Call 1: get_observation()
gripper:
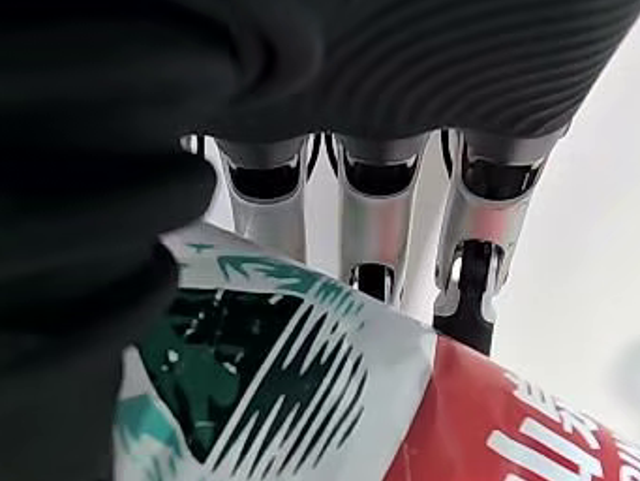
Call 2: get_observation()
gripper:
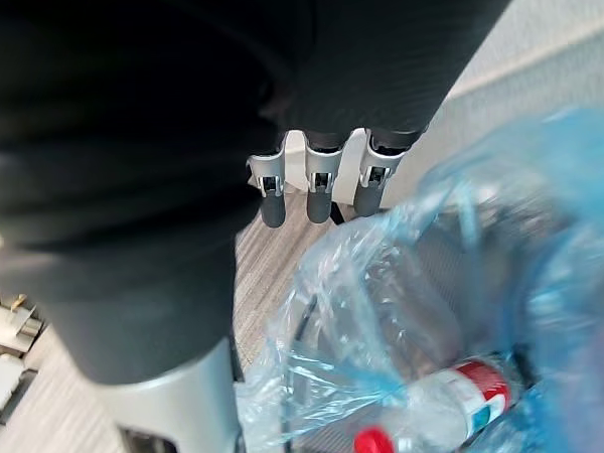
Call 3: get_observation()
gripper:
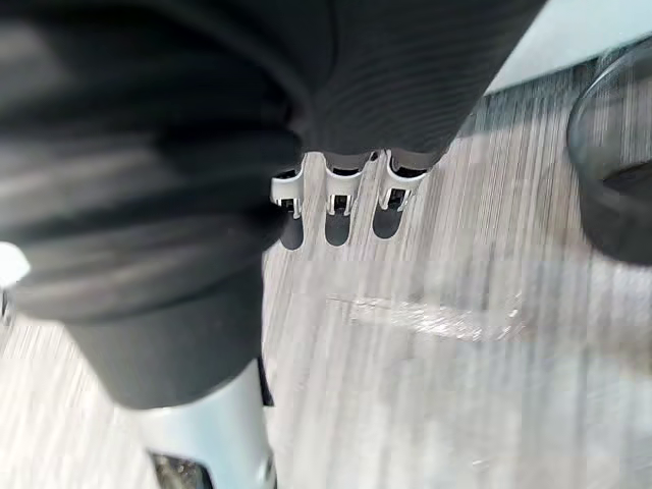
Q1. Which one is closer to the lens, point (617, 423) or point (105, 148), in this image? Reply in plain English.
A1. Point (105, 148) is nearer.

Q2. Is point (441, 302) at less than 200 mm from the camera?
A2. no

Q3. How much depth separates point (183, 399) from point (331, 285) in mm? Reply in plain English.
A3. By about 691 mm.

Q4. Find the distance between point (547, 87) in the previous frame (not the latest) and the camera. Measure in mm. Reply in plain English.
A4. I'd say 174 mm.

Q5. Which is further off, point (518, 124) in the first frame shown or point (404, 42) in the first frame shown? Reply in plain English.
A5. That would be point (518, 124) in the first frame shown.

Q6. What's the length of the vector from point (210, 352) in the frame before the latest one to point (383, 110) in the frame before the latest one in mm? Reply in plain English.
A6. Around 69 mm, point to point.

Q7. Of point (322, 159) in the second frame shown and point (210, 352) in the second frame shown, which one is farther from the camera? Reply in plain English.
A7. The more distant is point (322, 159) in the second frame shown.

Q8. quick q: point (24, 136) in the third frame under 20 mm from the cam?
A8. no

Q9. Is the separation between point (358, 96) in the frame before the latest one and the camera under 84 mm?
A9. yes

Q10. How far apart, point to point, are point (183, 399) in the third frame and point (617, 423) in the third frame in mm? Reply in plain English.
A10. My estimate is 586 mm.

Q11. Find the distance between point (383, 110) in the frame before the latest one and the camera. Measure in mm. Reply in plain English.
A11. Close to 72 mm.

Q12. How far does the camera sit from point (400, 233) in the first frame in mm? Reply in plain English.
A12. It's about 151 mm away.

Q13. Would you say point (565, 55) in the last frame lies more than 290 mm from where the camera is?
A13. yes

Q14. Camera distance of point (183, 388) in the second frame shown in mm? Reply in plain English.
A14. That's 67 mm.

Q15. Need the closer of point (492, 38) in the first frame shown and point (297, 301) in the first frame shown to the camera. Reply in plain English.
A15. Looks like point (492, 38) in the first frame shown.

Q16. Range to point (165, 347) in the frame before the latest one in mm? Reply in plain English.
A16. Roughly 62 mm from the viewpoint.

